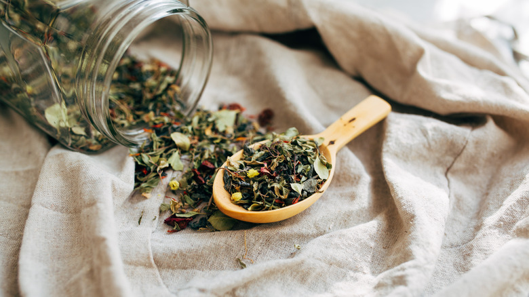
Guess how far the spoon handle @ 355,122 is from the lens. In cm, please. Looking through the camera, the spoon handle @ 355,122 is about 27.3 cm away.
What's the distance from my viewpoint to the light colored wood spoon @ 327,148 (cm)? Seen from the camera, the light colored wood spoon @ 327,148 lies at a depth of 26.0 cm.
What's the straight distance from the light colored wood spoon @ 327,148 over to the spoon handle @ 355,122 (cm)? From the light colored wood spoon @ 327,148 to the spoon handle @ 355,122 it is 2.6 cm.
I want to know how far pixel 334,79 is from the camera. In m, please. Measured from the camera, pixel 334,79 is 0.320 m away.
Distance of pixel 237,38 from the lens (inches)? The distance from the camera to pixel 237,38 is 13.4 in.
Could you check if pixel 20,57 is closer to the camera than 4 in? No
